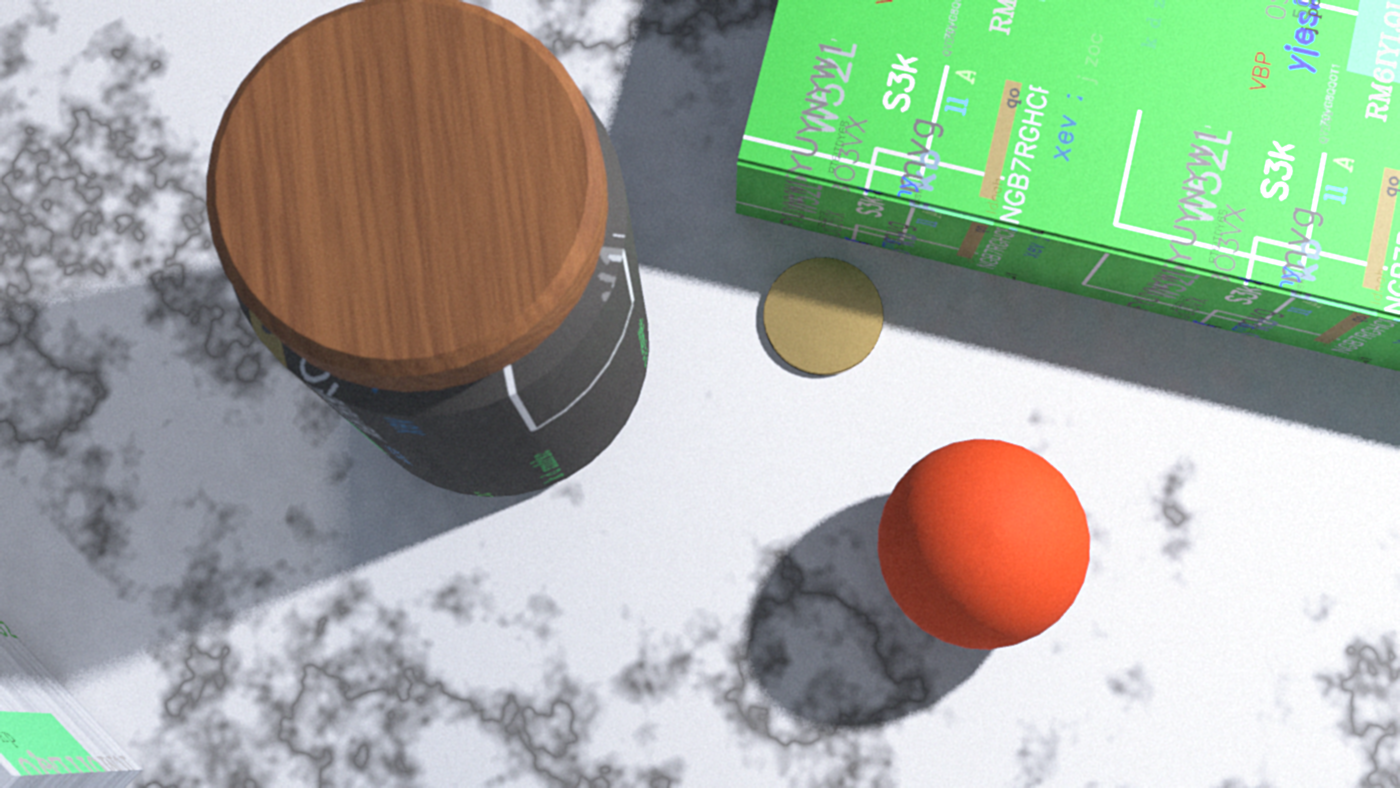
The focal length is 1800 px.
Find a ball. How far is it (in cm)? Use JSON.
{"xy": [984, 544], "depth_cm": 32.1}
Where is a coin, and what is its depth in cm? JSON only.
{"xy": [823, 316], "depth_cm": 36.8}
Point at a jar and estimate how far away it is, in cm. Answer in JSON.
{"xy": [435, 241], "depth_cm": 25.4}
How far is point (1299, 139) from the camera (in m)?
0.341
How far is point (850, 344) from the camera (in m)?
0.367
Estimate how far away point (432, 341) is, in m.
0.251
